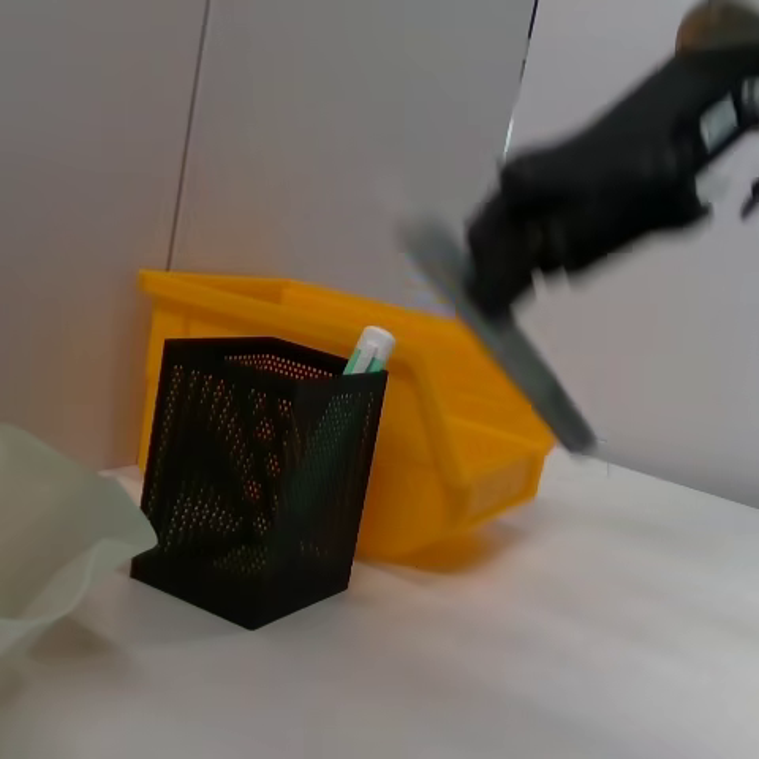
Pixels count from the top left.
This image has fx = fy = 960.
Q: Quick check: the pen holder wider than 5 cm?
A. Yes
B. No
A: A
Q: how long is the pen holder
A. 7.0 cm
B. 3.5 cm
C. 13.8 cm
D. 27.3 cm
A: C
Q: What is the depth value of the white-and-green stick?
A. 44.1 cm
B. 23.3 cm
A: A
